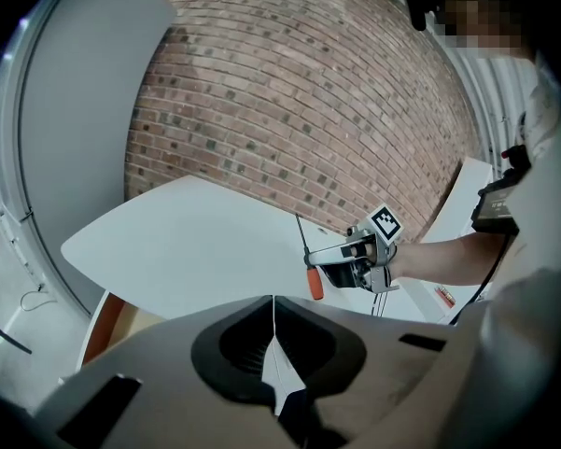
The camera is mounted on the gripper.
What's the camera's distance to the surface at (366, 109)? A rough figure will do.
54 centimetres

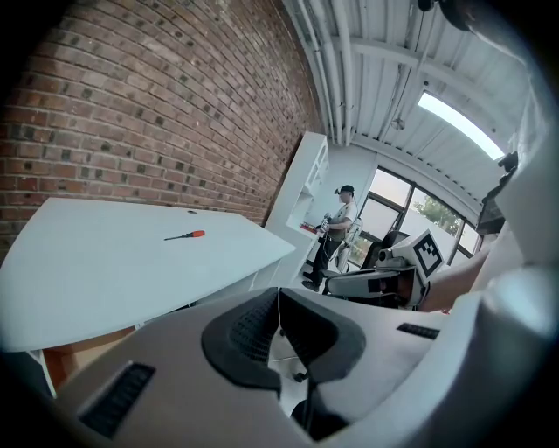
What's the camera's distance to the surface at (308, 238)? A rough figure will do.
145 centimetres

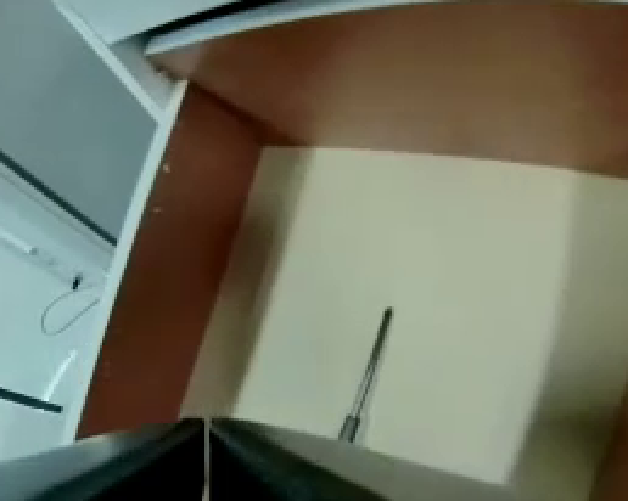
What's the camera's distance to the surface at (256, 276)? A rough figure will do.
27 centimetres

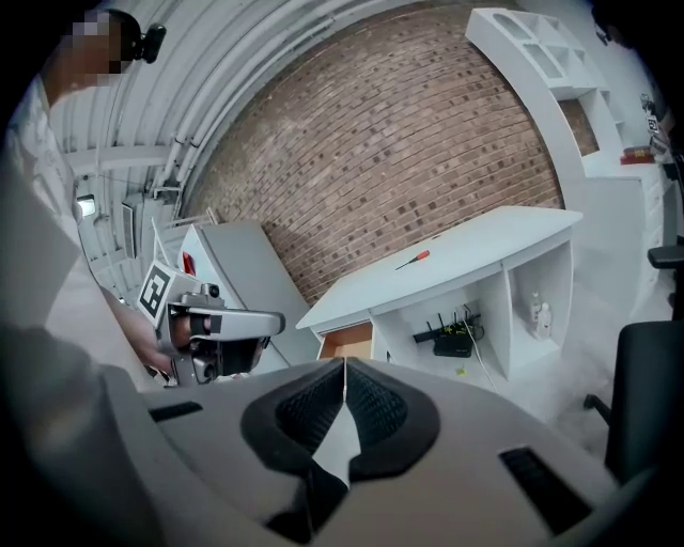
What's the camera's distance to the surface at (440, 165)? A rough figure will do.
76 centimetres

